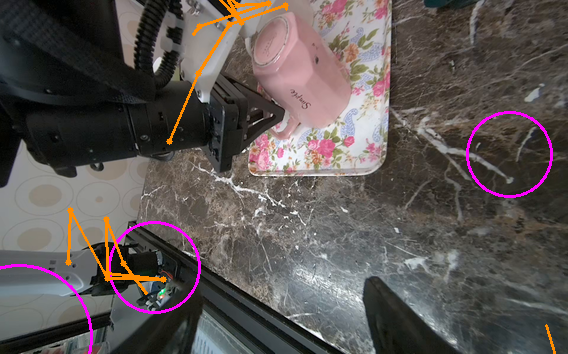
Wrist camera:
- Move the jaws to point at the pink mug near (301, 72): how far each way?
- To line the gripper up with the pink mug near (301, 72), it should move 0.8 inches right and 3.3 inches up.
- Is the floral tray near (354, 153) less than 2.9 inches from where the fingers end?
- No.
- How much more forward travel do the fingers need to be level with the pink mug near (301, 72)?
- Only counting the approach direction, the pink mug near (301, 72) is forward of the fingertip plane by 6.2 inches.
